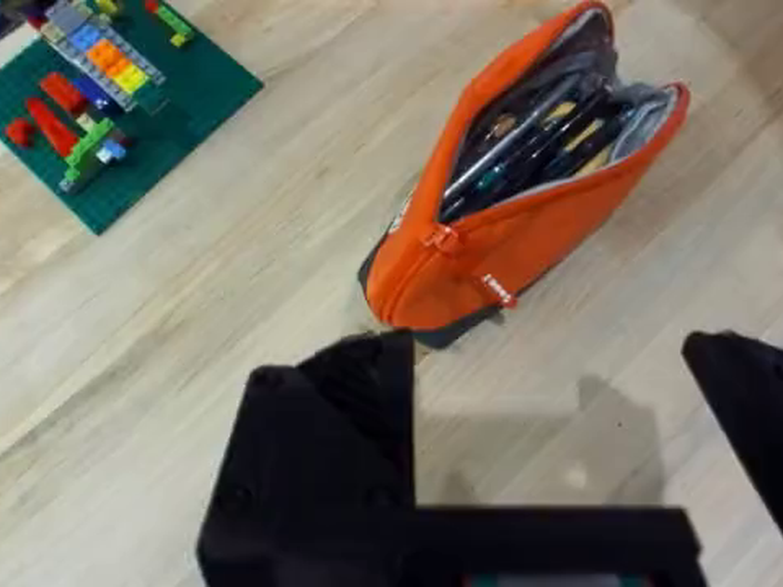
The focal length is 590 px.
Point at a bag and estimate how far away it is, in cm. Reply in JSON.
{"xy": [449, 268], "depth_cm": 31.7}
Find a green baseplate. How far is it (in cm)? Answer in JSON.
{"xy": [211, 83], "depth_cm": 43.9}
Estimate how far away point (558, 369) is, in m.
0.378
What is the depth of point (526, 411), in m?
0.371
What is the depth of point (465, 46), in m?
0.445
